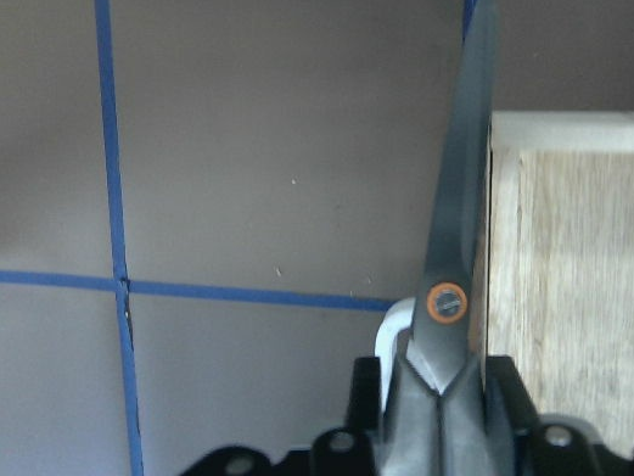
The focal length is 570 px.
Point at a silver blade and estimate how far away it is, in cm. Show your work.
Position in the image: (441, 317)
Edges: (434, 387), (469, 27)
Size in the image = sqrt((469 - 434)**2 + (387 - 27)**2) = 362 px
Physical size ~ 9.7 cm
Distance = focal length * physical size / size in the image = 570 * 9.7 / 362 = 15.3 cm
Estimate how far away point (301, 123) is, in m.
0.368
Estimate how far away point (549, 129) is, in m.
0.191
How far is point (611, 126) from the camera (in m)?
0.188
